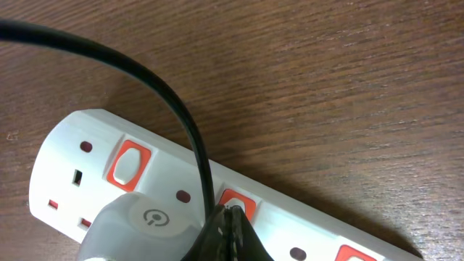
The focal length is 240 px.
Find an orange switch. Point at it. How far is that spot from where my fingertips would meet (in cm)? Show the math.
Where the fingertips would meet: pixel (229, 216), depth ≈ 9.5 cm
Orange switch: pixel (230, 196), depth ≈ 10.4 cm
Forward = object depth − fingertip depth = 10.4 − 9.5 = 0.9 cm
Right of the fingertips ≈ 0.1 cm
Down from the fingertips ≈ -0.6 cm
Distance = √(forward² + right² + down²) = √(0.9² + 0.1² + (-0.6)²) = 1.1 cm
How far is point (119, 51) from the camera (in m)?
0.130
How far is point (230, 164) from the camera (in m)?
0.125
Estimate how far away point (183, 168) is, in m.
0.106
